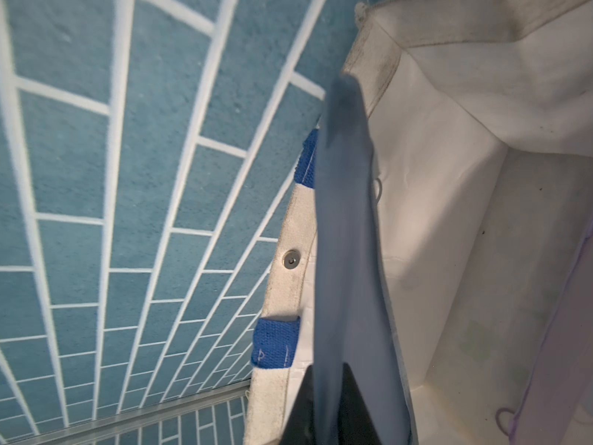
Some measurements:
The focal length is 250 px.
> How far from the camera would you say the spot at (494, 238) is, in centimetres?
24.9 centimetres.
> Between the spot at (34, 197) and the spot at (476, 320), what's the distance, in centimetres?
39.0 centimetres.
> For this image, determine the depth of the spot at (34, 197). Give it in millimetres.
177 millimetres.
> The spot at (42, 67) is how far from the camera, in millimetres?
133 millimetres.
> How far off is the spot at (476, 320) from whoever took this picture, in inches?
10.0 inches.
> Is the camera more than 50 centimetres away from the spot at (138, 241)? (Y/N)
N.
